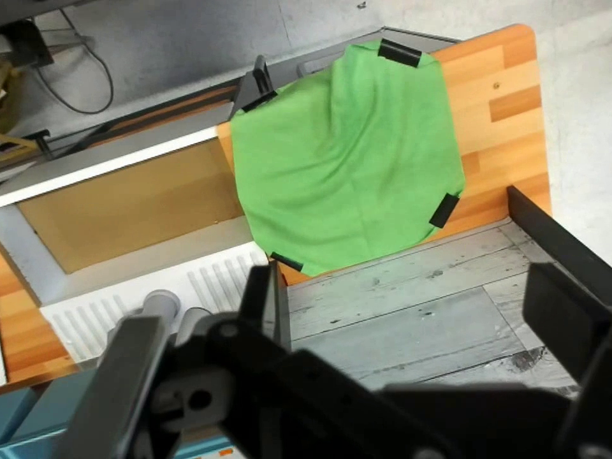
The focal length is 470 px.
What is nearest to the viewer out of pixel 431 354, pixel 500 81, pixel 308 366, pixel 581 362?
pixel 308 366

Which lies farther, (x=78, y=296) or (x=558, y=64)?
(x=558, y=64)

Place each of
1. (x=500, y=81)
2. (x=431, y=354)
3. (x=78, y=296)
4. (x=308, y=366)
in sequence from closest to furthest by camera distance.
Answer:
(x=308, y=366) → (x=431, y=354) → (x=500, y=81) → (x=78, y=296)

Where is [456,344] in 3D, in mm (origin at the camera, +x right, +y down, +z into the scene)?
(165, 126, 506)

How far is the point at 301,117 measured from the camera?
0.58m

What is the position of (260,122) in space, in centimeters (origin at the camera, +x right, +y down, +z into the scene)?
(-5.6, -13.3, 58.3)

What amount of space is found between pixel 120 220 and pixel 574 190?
115.3cm

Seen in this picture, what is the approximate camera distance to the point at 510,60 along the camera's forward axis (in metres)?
0.56

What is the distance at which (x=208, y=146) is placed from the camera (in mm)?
683

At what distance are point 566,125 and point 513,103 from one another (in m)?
0.74

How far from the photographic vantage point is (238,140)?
588 millimetres

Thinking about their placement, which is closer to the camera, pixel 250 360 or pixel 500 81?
pixel 250 360

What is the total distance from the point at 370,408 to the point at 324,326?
53.1 cm

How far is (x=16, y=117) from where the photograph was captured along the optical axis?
3.583 feet

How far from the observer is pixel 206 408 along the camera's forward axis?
11.5 centimetres

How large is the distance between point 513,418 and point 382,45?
536 mm

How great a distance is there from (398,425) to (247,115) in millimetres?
541

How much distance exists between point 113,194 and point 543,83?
1.02m

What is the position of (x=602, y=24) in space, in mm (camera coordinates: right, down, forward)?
(700, -484, 1080)

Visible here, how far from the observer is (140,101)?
1118 mm

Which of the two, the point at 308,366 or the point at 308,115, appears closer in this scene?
the point at 308,366

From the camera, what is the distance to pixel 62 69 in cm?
108.4

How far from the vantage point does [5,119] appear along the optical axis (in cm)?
98.3
